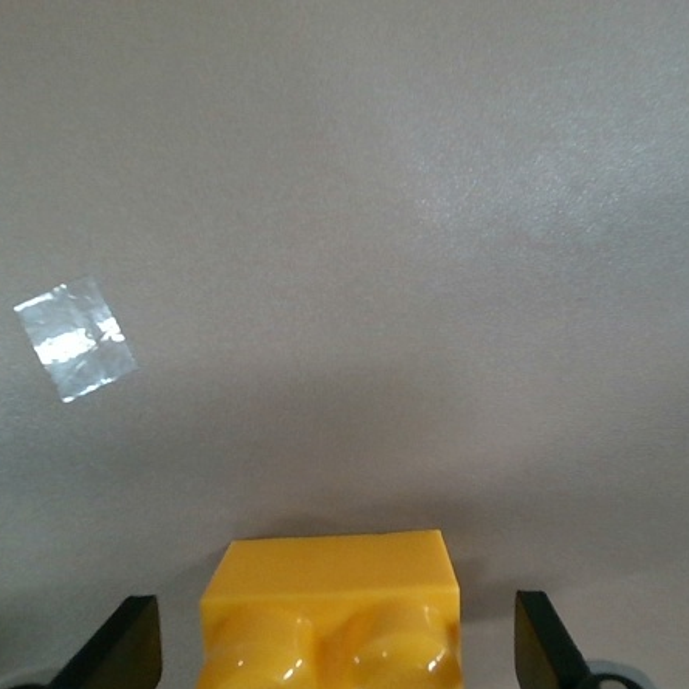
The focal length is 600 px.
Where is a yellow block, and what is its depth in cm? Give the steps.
Pixel: (316, 623)
Opposite edges: (203, 637), (459, 637)
Size in the image = 459 - 203 = 256 px
True size ~ 6.1 cm
Distance = focal length * true size / size in the image = 600 * 6.1 / 256 = 14.3 cm
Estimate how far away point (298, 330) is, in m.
0.17
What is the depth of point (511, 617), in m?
0.18
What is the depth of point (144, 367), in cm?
16.7
